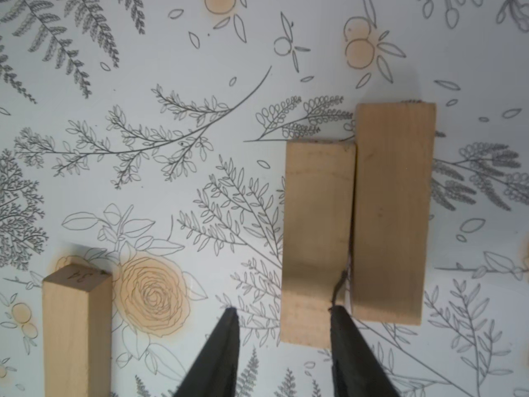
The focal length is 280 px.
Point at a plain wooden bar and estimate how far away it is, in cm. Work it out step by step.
Location: (394, 137)
Endpoints: (387, 322), (396, 103)
Size in pixels = √((396 − 387)² + (322 − 103)²) = 219 px
Physical size ≈ 7.5 cm
Depth = focal length × physical size / size in pixels = 280 × 7.5 / 219 = 9.6 cm
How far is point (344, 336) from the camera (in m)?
0.08
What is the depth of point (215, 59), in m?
0.12
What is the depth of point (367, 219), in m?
0.10
